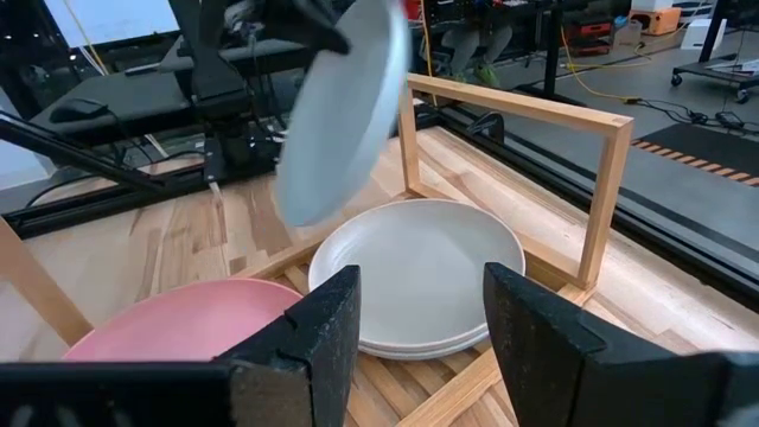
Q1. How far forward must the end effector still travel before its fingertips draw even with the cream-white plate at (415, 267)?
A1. Approximately 25.6 centimetres.

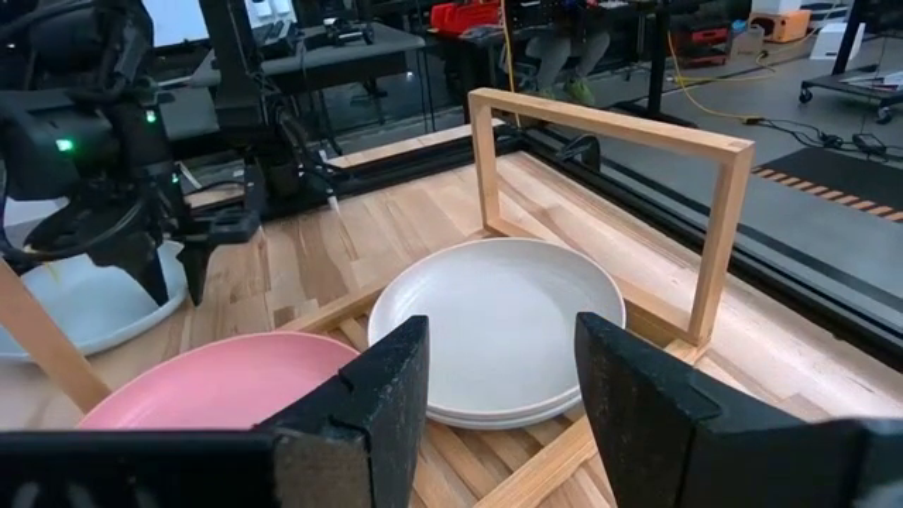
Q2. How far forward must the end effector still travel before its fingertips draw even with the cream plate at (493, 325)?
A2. Approximately 24.9 centimetres.

